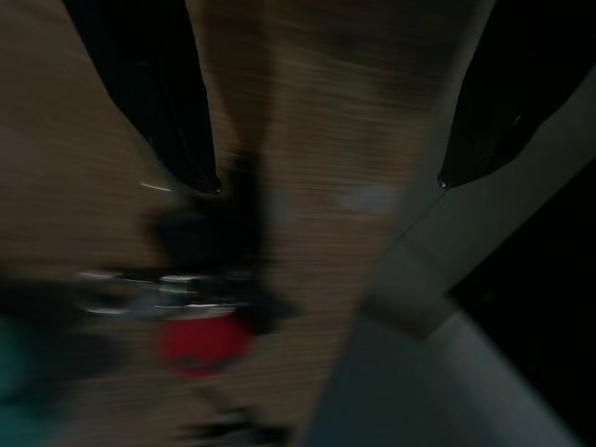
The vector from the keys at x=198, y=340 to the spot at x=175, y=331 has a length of 1cm.
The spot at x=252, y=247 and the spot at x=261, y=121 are 5cm apart.
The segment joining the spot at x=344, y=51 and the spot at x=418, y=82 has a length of 3cm.
